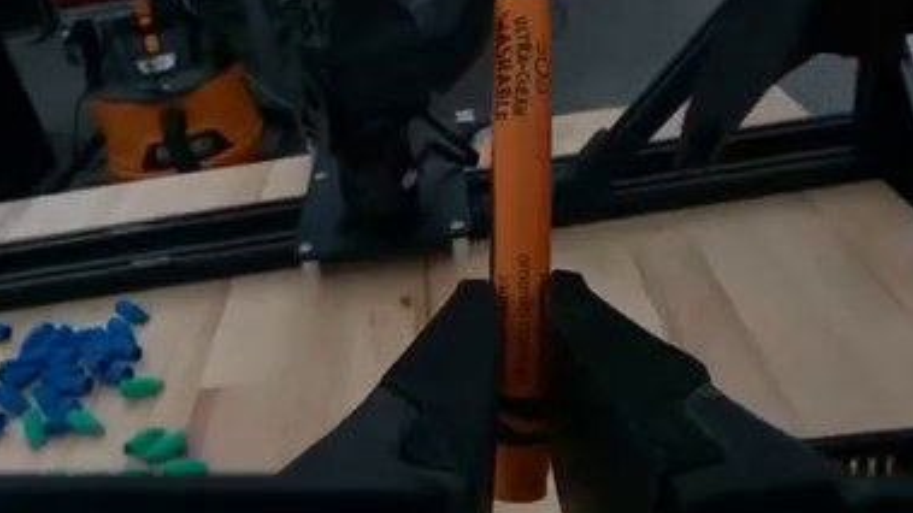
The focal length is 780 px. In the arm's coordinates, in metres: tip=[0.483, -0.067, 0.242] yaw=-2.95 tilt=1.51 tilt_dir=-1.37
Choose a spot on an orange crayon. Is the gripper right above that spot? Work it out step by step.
Orange crayon: pixel (519, 157)
Where the gripper would land: (532, 321)
Gap right in the image ~ 0.001 m
Gap up in the image ~ 0.007 m
Image right, in the arm's axes = (cos(yaw), sin(yaw)) = (cos(-2.95), sin(-2.95)) = (-0.982, -0.190)
Image up, in the arm's axes = (-sin(yaw), cos(yaw)) = (0.190, -0.982)
Move = gap right * image right + gap up * image up = 0.001 * (-0.982, -0.190) + 0.007 * (0.190, -0.982) = (0.000, -0.007) m
Goal = tip + move = (0.483, -0.067) + (0.000, -0.007) = (0.483, -0.074) m
Length of the move = sqrt(0.000**2 + (-0.007)**2) = 0.007 m
Lined up (within 0.02 m)? 0.007 < 0.02, so yes
